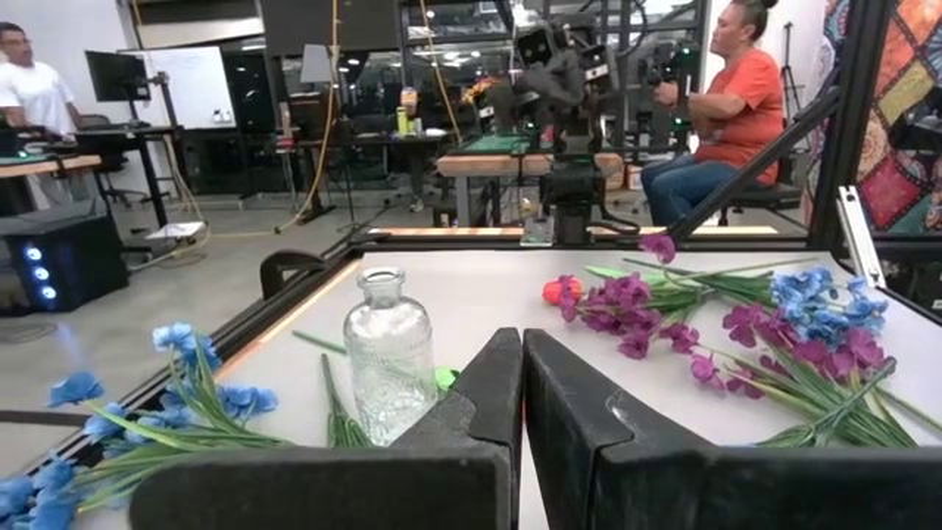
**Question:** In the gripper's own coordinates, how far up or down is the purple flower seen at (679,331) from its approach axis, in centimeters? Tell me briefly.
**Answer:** The gripper should go 16.2 centimeters down.

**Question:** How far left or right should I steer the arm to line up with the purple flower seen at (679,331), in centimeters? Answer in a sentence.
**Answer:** Laterally, the purple flower seen at (679,331) lies away from the gripper tips by 18.9 centimeters to the right.

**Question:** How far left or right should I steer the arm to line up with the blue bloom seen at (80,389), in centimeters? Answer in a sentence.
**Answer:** Laterally, the blue bloom seen at (80,389) lies away from the gripper tips by 28.4 centimeters to the left.

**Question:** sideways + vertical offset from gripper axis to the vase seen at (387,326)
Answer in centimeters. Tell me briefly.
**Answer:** Move 7.4 centimeters to the left and 9.9 centimeters down.

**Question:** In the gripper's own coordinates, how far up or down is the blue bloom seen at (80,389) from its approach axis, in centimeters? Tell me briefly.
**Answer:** Move 13.3 centimeters down.

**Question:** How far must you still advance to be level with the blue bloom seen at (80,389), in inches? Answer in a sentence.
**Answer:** Projected onto the approach axis, the distance from the fingertips to the blue bloom seen at (80,389) comes to 7.1 inches.

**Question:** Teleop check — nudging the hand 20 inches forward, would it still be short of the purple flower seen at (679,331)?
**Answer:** no

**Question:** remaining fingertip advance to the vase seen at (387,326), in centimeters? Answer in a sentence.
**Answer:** The vase seen at (387,326) lies ahead of the gripper tips, along the gripper axis, by 21.0 centimeters.

